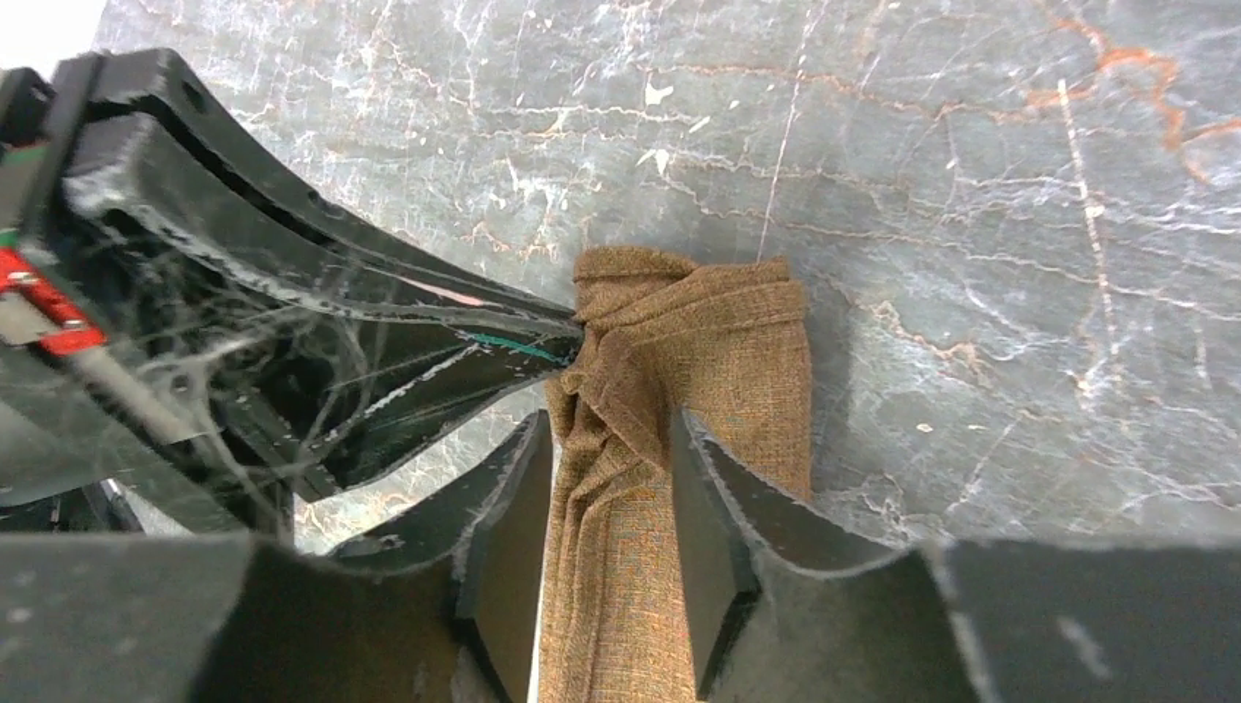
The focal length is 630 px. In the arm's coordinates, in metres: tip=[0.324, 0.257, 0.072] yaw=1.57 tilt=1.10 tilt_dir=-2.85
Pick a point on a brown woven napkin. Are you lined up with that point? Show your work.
Brown woven napkin: at (695, 330)
Where the gripper would land if lowered straight down: (709, 428)
Offset right in the picture ≈ 0.007 m, ignoring height (the point only appears left of the landing spot because of the viewpoint)
Offset up in the picture ≈ 0.028 m
Picture right, in the arm's axes = (cos(yaw), sin(yaw)) = (cos(1.57), sin(1.57)) = (0.001, 1.000)
Picture up, in the arm's axes = (-sin(yaw), cos(yaw)) = (-1.000, 0.001)
Move = offset right * picture right + offset up * picture up = 0.007 * (0.001, 1.000) + 0.028 * (-1.000, 0.001) = (-0.028, 0.007) m
Goal = tip + move = (0.324, 0.257) + (-0.028, 0.007) = (0.296, 0.264) m
Length of the move = sqrt((-0.028)^2 + 0.007^2) = 0.029 m
Lined up (within 0.02 m)? 0.029 >= 0.02, so no
